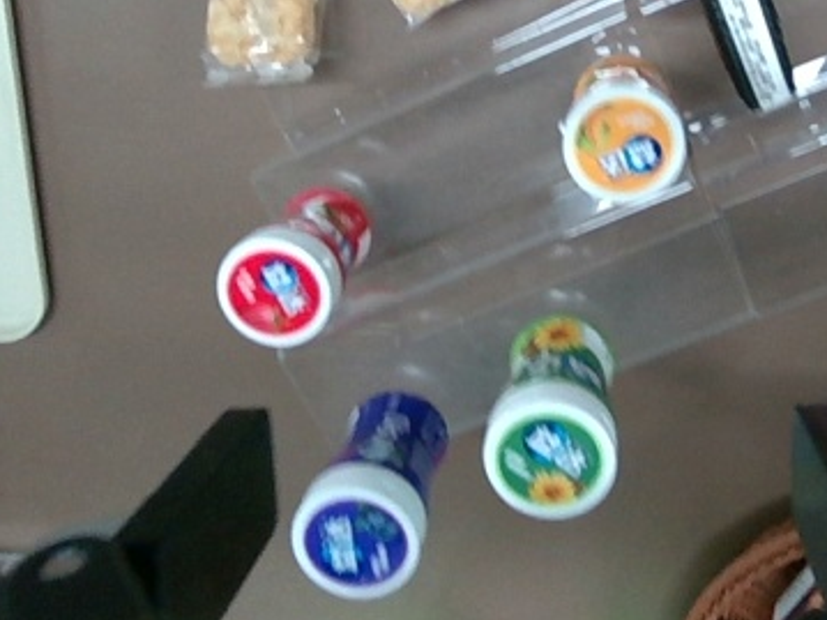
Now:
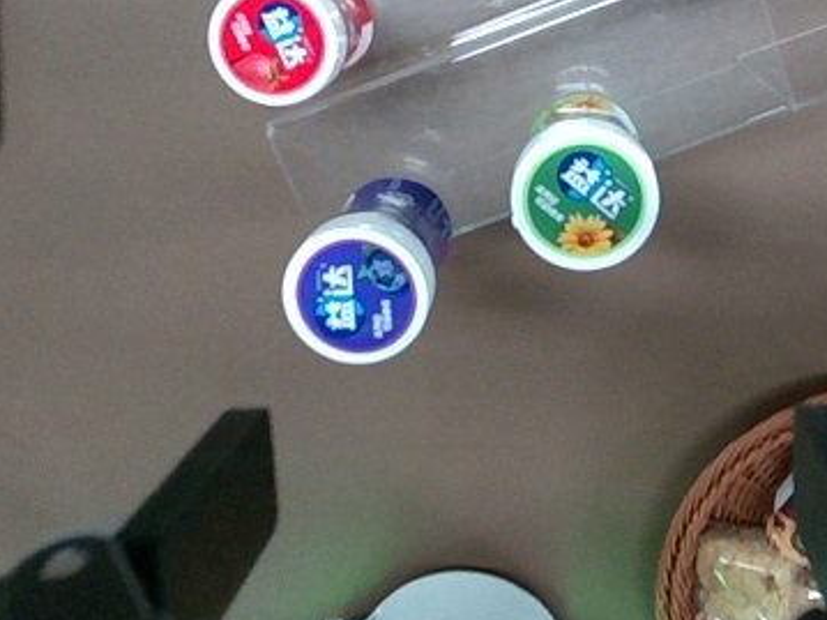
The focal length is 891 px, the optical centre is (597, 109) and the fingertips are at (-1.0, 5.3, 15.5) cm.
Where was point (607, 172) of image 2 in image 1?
[567, 438]
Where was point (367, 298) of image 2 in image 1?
[365, 545]
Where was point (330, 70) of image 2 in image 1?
[327, 311]
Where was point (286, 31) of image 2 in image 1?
[285, 283]
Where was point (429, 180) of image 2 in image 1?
[425, 389]
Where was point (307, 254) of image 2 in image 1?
[311, 508]
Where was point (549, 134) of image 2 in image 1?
[514, 401]
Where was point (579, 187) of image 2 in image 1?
[542, 451]
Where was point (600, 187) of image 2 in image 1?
[561, 451]
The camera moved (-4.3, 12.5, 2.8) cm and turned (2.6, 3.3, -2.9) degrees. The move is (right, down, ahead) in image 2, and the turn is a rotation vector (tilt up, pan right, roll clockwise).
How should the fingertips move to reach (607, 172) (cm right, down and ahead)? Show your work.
Same point in image 1: (567, 438)
Lens distortion: small
With the camera's turn undone = (567, 438) rotated by (-2.6, -3.3, 2.9) degrees = (496, 483)
Parallax in y = 483 - 172 = 311 px
Pixels from centre = 483 - 109 = 374 px
Depth = (focal length * move down - pixels from centre * move ahead) / parallax = (891 * 12.5 - 374 * 2.8) / 311 = (11137.5 - 1047.2) / 311 = 10090.3 / 311 = 32.4 cm
Right of the camera = (x - centre x) * depth / focal length = (607 - 597) * 32.4 / 891 = 0.4 cm
Down from the camera = (y - centre y) * depth / focal length = (172 - 109) * 32.4 / 891 = 2.3 cm
From the fingertips = (right, down, depth) - fingertips = (0.4, 2.3, 32.4) - (-1.0, 5.3, 15.5) = (1.4, -3.0, 16.9) cm
Would closing now pinch that exact spot? no
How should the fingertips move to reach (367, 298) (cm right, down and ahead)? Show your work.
Same point in image 1: (365, 545)
Lens distortion: small
With the camera's turn undone = (365, 545) rotated by (-2.6, -3.3, 2.9) degrees = (279, 590)
Parallax in y = 590 - 298 = 292 px
Pixels from centre = 590 - 109 = 481 px
Depth = (focal length * move down - pixels from centre * move ahead) / parallax = (891 * 12.5 - 481 * 2.8) / 292 = (11137.5 - 1346.8) / 292 = 9790.7 / 292 = 33.5 cm
Right of the camera = (x - centre x) * depth / focal length = (367 - 597) * 33.5 / 891 = -8.6 cm
Down from the camera = (y - centre y) * depth / focal length = (298 - 109) * 33.5 / 891 = 7.1 cm
From the fingertips = (right, down, depth) - fingertips = (-8.6, 7.1, 33.5) - (-1.0, 5.3, 15.5) = (-7.6, 1.8, 18.0) cm
Would closing now pinch that exact spot? no
